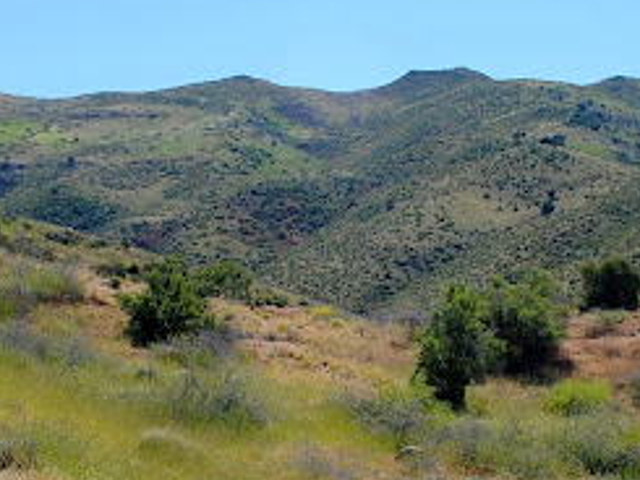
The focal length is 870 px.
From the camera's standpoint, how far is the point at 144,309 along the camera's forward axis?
2861cm

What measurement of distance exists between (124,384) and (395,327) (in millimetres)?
16983

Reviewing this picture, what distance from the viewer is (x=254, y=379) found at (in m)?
23.8

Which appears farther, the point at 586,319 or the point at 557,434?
the point at 586,319

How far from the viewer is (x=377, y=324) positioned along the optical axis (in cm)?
3842

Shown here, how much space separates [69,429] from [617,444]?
463 inches

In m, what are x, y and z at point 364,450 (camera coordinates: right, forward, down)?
(1.07, 19.77, 4.72)

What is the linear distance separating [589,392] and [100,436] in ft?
52.9

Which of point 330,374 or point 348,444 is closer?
point 348,444

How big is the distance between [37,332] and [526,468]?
565 inches

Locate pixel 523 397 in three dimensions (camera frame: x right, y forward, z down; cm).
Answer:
(677, 2823, 520)

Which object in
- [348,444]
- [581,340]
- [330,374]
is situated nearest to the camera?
[348,444]

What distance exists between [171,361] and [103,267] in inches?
590

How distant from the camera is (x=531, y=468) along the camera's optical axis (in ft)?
58.8

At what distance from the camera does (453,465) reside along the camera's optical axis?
733 inches

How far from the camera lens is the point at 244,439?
1935 cm

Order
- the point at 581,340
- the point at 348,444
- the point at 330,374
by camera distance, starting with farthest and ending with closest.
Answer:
the point at 581,340
the point at 330,374
the point at 348,444

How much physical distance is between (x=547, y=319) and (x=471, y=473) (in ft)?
48.5

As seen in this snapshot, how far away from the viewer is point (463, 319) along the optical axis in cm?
2762

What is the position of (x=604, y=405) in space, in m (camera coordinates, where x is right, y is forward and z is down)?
(8.66, 25.70, 5.02)

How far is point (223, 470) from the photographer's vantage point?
51.5 feet

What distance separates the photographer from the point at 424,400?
24.5 meters

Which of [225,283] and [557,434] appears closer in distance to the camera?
[557,434]
